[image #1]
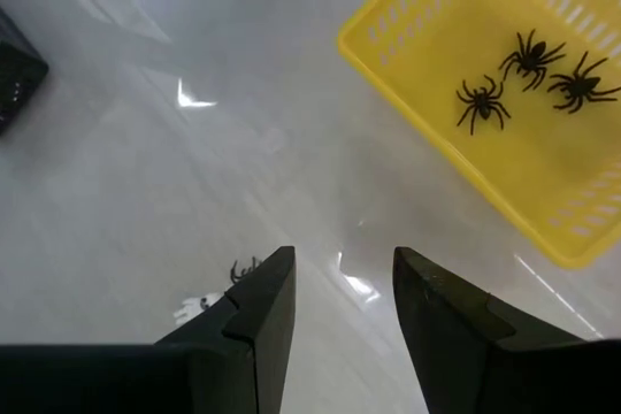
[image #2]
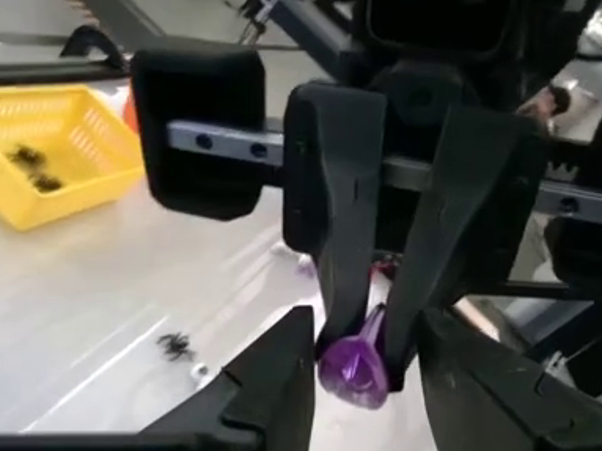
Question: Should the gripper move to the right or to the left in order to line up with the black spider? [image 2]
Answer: left

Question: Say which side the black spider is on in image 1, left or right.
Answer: right

